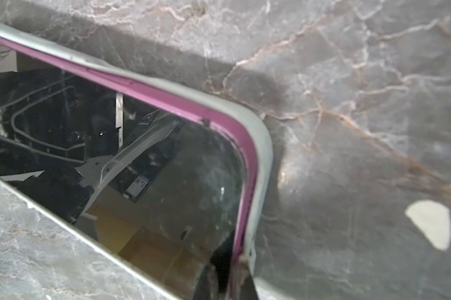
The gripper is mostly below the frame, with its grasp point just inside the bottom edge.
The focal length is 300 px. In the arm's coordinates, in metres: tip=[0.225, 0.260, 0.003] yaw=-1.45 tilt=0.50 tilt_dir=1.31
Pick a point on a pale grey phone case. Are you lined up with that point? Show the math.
Pale grey phone case: at (263, 142)
Going straight down, the gripper lands at: (237, 257)
Offset right in the image: about 0.008 m
Offset up in the image: about 0.042 m
Image right, in the arm's axes = (cos(yaw), sin(yaw)) = (cos(-1.45), sin(-1.45)) = (0.121, -0.993)
Image up, in the arm's axes = (-sin(yaw), cos(yaw)) = (0.993, 0.121)
Move = offset right * image right + offset up * image up = 0.008 * (0.121, -0.993) + 0.042 * (0.993, 0.121) = (0.043, -0.003) m
Goal = tip + move = (0.225, 0.260) + (0.043, -0.003) = (0.268, 0.257) m
Length of the move = sqrt(0.043^2 + (-0.003)^2) = 0.043 m
Lined up (within 0.02 m)? 0.043 >= 0.02, so no
